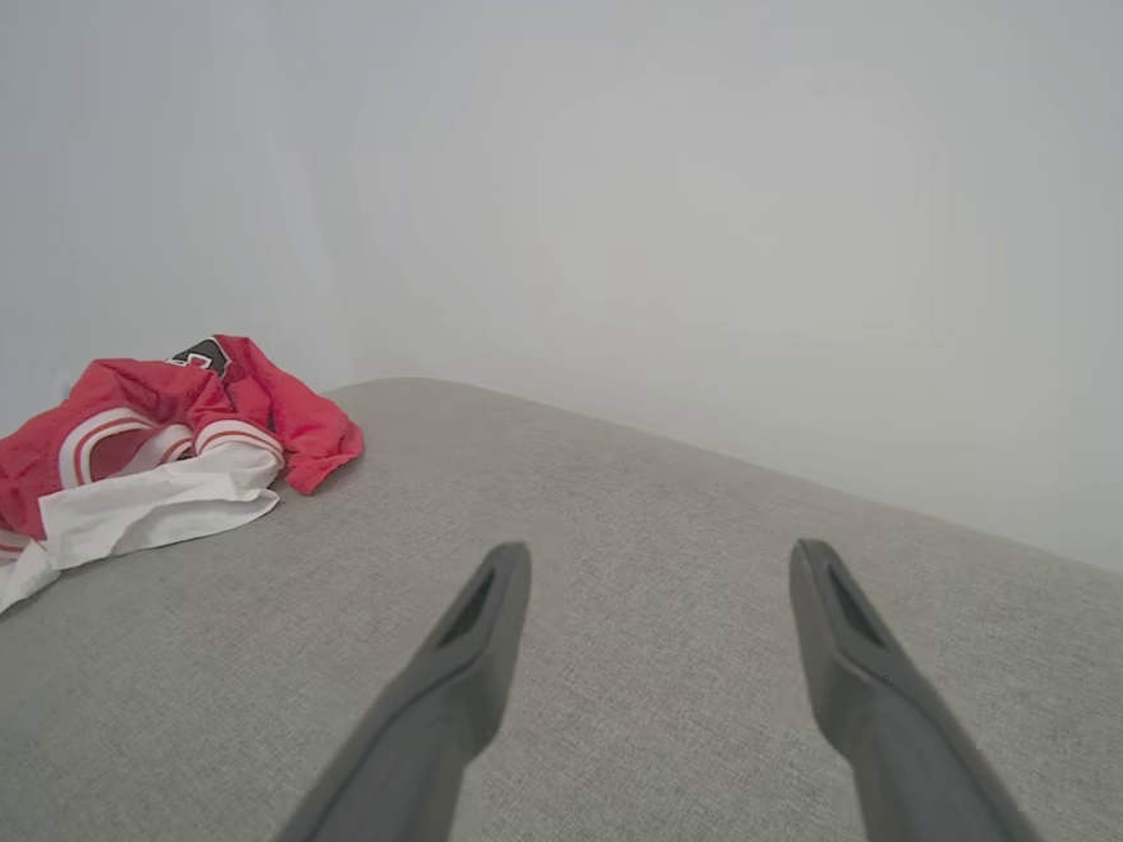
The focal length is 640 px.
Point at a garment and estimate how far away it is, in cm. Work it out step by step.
Position in the image: (120, 465)
Endpoints: (93, 363), (163, 545)
Span in the image = √((163 − 93)² + (545 − 363)²) = 195 px
True span ≈ 12.5 cm
Depth = focal length × true span ÷ span in the image = 640 × 12.5 ÷ 195 = 41.0 cm
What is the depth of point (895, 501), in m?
0.587
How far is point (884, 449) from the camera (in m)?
0.575
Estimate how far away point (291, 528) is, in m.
0.397
